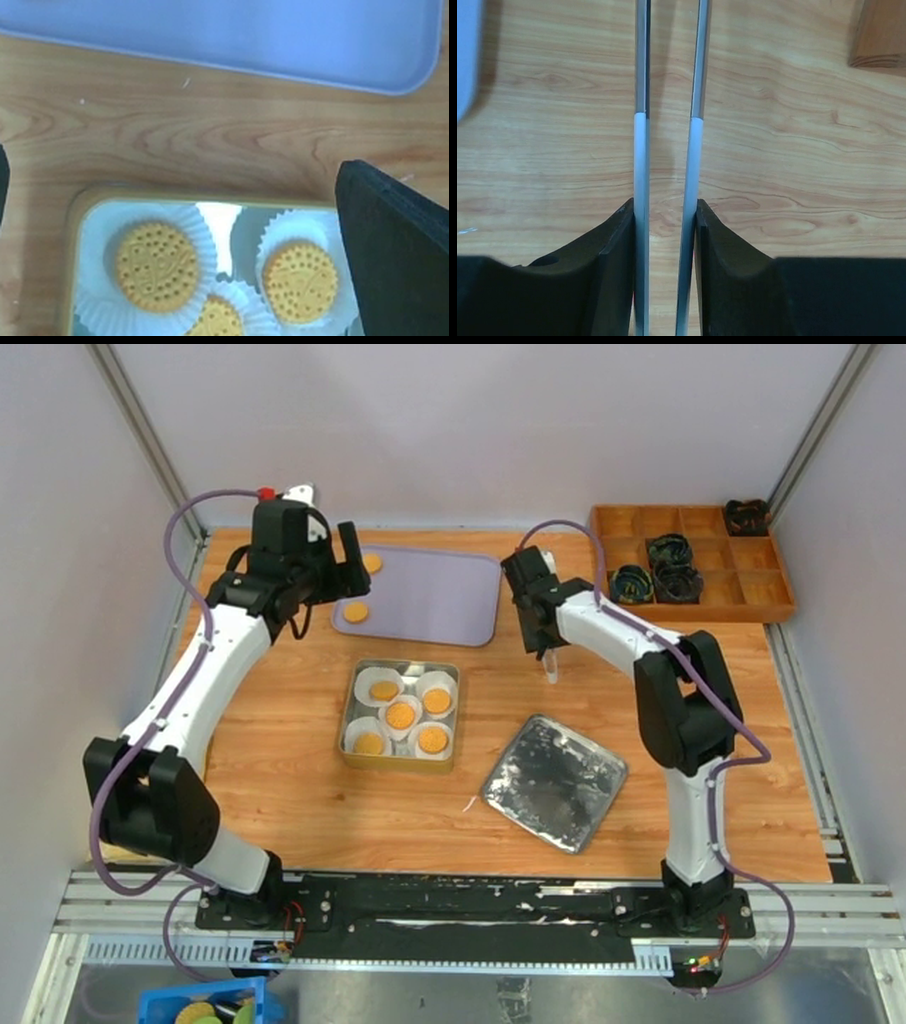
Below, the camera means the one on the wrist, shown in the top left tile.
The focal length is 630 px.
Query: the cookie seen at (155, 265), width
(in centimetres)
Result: 4.7 centimetres.
